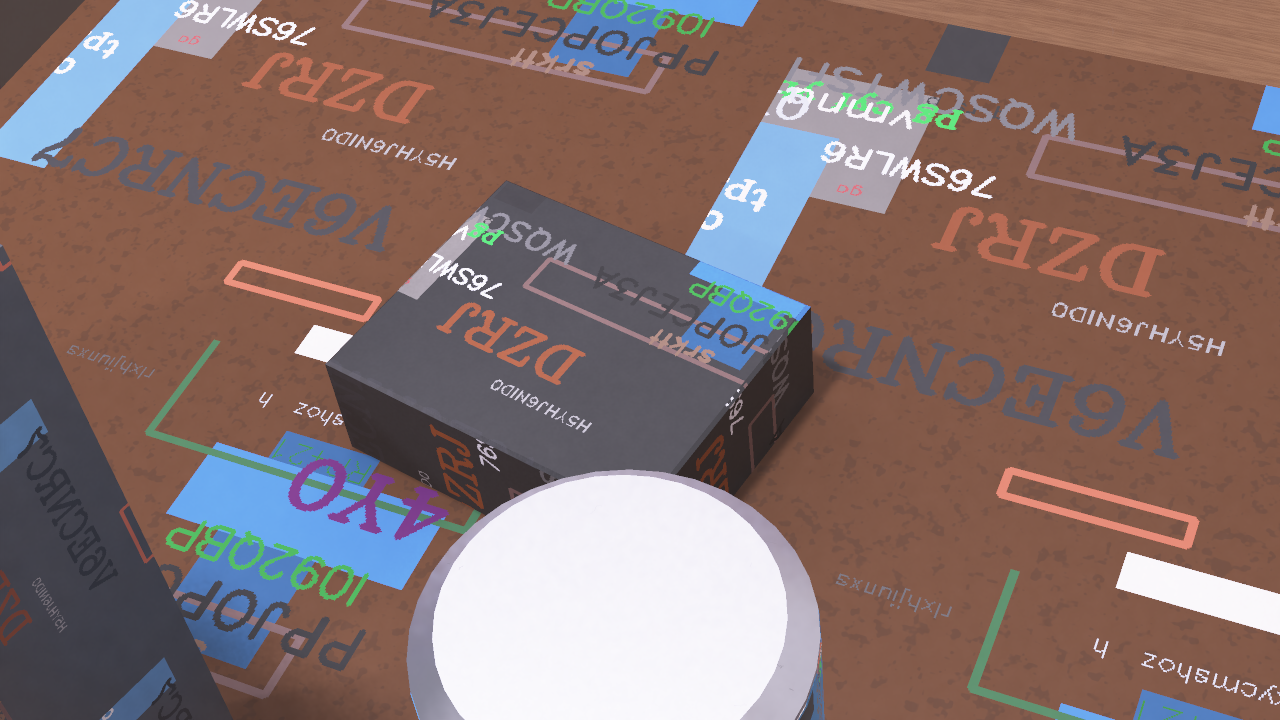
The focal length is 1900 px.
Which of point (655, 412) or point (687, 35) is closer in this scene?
point (655, 412)

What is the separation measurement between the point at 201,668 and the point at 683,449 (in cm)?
11.9

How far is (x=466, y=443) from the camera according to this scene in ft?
1.315

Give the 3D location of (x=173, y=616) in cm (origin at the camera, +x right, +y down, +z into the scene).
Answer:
(-7.3, 4.0, 29.5)

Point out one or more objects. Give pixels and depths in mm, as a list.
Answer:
- box (570, 359): 408 mm

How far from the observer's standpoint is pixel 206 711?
1.027ft

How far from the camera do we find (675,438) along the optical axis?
0.391 m

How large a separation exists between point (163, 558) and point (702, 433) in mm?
126

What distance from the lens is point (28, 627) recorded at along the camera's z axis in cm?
26.9

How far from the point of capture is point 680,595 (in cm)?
24.0

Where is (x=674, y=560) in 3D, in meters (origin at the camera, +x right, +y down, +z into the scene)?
(0.004, 0.026, 0.244)

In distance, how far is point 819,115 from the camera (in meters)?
0.498

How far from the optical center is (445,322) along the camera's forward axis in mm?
419

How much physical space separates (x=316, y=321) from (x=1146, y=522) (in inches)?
7.94

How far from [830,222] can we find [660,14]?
0.317 feet

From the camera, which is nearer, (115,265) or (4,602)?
(4,602)

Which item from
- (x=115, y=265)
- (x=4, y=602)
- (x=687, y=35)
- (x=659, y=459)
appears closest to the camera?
(x=4, y=602)

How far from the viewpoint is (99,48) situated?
1.788 ft
